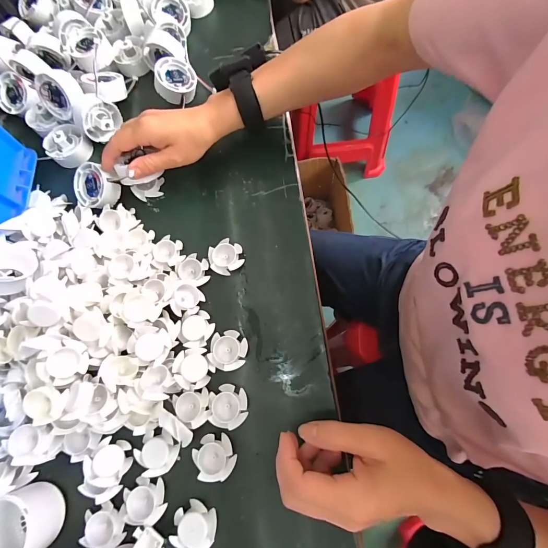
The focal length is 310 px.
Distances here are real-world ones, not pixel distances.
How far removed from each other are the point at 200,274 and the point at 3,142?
1.008ft

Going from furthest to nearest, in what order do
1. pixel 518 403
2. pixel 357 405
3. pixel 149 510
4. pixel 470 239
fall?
pixel 357 405 > pixel 149 510 > pixel 470 239 > pixel 518 403

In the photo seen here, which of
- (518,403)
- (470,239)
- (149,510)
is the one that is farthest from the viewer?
(149,510)

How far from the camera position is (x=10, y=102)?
43.1cm

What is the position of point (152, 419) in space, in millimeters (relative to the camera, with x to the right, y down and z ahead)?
(-124, 147, 309)

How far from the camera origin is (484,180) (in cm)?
22.6

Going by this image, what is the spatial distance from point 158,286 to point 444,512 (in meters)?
0.325

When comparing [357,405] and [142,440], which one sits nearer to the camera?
[142,440]

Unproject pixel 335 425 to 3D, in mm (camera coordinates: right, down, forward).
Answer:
(49, 121, 244)

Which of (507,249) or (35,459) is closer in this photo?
(507,249)

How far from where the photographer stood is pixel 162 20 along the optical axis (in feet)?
1.369

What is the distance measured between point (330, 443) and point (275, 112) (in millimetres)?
346

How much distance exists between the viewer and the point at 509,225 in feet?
0.672

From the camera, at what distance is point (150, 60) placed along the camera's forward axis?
1.417 ft

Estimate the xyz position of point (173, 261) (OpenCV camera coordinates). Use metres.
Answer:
(-0.118, -0.015, 0.356)

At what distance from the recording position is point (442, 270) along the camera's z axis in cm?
26.4

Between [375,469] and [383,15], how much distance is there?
40.2 centimetres

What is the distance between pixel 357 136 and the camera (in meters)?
1.021

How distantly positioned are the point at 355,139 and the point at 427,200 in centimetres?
36.3

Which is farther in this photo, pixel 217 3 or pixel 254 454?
pixel 217 3

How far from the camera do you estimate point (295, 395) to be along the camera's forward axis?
31.5 centimetres

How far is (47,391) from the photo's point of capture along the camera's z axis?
28.6 cm

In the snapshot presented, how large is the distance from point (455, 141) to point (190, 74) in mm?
1109
